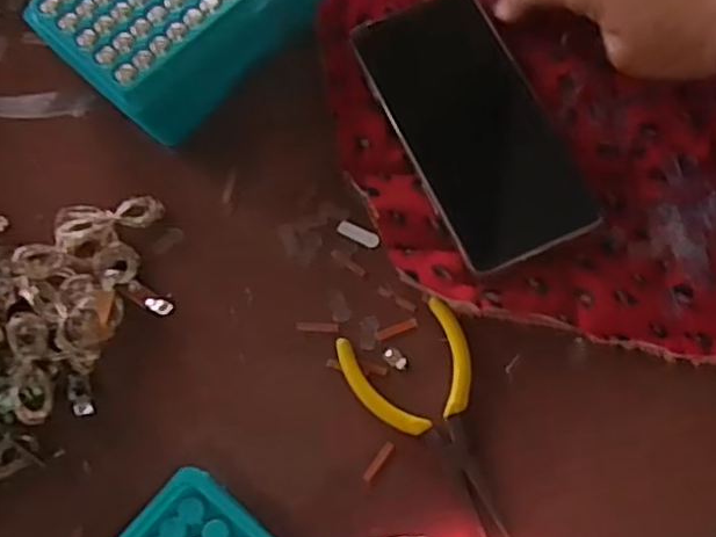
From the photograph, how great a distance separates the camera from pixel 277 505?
1.130ft

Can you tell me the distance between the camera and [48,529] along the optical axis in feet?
1.183

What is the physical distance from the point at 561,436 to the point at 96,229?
266 mm

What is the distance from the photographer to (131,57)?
41.6 cm

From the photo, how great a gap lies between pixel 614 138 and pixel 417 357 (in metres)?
0.164

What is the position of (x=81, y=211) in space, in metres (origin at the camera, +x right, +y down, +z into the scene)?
(-0.146, -0.028, 0.421)

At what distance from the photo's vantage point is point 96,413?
0.373 metres

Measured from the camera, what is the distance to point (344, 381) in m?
0.365

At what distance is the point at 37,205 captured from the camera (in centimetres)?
43.9

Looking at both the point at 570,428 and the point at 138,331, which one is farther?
the point at 138,331

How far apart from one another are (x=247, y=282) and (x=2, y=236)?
0.135 metres

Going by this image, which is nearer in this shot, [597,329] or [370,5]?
[597,329]

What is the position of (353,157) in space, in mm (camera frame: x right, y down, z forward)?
(-1, -59, 409)

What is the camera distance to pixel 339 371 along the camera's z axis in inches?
14.47

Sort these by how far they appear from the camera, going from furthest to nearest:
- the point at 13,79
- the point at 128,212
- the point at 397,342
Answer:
the point at 13,79
the point at 128,212
the point at 397,342

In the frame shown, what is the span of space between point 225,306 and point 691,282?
23.9 centimetres

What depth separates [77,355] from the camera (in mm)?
383

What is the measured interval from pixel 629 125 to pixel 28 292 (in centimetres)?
32.8

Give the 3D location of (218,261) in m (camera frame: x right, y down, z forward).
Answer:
(-0.073, -0.002, 0.407)

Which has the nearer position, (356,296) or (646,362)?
(646,362)

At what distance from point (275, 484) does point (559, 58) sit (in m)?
0.277

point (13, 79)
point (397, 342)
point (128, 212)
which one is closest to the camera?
point (397, 342)

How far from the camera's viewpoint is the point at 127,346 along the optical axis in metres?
0.385
